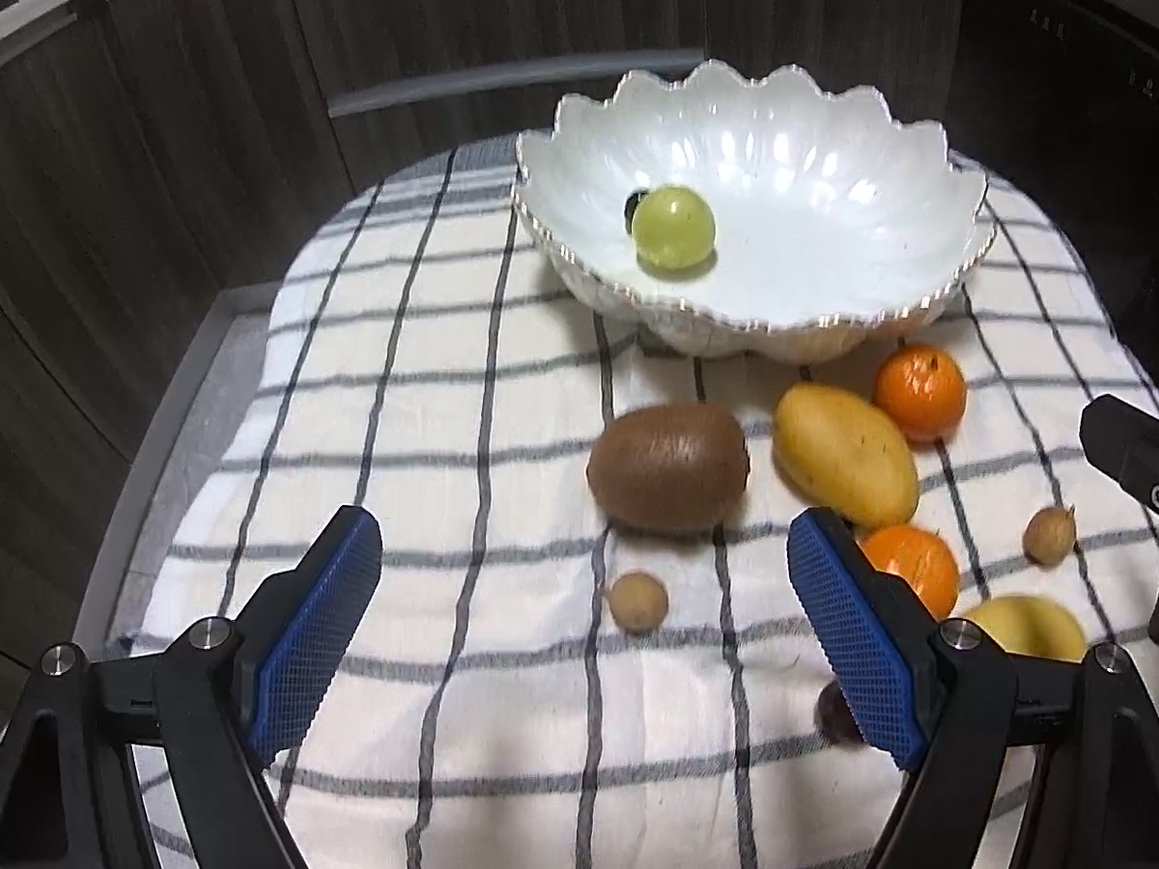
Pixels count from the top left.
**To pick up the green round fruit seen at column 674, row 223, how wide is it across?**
The estimated width of the green round fruit seen at column 674, row 223 is 4.8 centimetres.

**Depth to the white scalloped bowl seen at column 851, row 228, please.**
Judging by eye, the white scalloped bowl seen at column 851, row 228 is 36.6 centimetres from the camera.

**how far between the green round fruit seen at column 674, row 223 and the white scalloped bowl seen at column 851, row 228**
The green round fruit seen at column 674, row 223 and the white scalloped bowl seen at column 851, row 228 are 13.7 centimetres apart.

